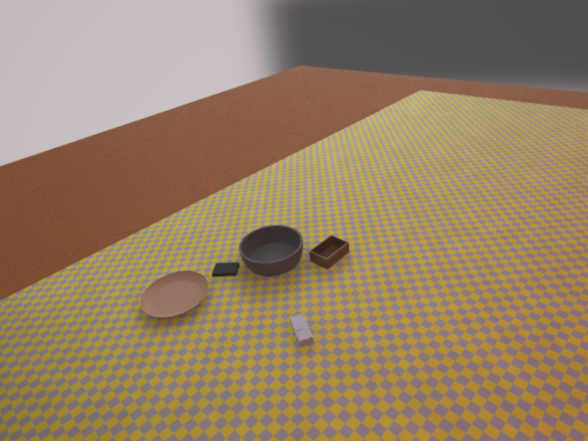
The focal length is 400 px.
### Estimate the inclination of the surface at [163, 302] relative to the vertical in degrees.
90°

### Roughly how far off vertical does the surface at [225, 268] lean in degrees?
88°

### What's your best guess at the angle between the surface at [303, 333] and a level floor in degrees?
1°

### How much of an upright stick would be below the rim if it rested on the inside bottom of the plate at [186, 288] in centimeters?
1.2 cm

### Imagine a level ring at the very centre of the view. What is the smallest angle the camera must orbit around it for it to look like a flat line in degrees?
32°

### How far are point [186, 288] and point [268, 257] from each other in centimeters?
18.8 cm

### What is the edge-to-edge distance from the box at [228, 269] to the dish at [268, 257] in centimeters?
1.2 cm

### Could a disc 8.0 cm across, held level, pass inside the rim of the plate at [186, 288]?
yes

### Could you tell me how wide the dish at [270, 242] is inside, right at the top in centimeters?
13.1 cm

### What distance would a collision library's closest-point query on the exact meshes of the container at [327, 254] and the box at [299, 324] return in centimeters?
14.4 cm

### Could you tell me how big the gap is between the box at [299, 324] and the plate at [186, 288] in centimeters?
18.6 cm

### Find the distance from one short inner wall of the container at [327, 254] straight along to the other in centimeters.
7.0 cm

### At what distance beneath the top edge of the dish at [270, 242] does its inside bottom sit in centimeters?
4.1 cm

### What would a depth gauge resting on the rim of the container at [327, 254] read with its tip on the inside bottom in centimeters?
2.5 cm

